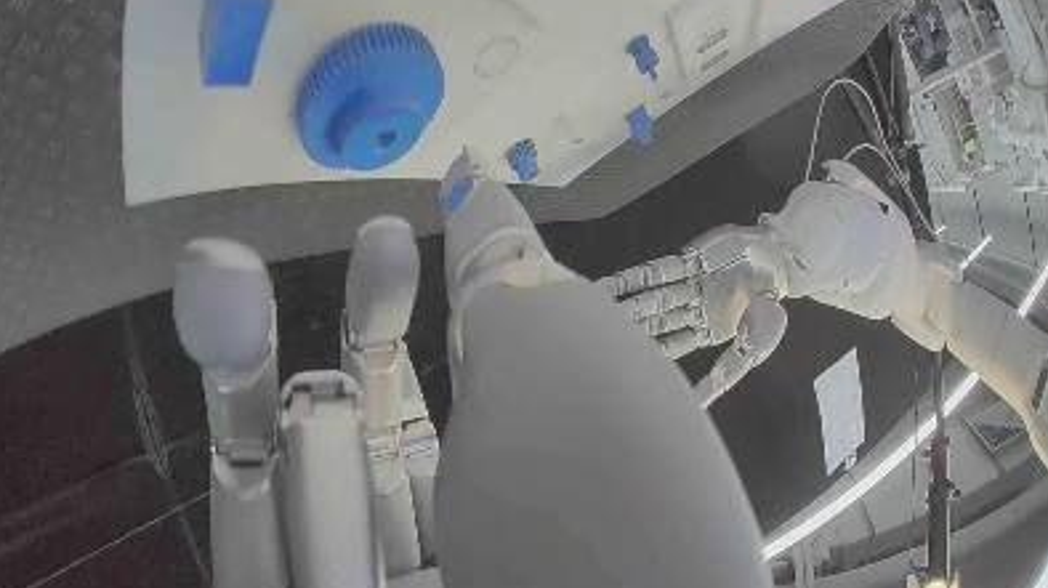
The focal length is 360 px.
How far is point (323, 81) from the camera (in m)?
0.099
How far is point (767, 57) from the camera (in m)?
0.251
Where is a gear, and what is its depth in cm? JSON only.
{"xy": [368, 94], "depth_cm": 10.7}
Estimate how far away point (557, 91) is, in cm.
19.7
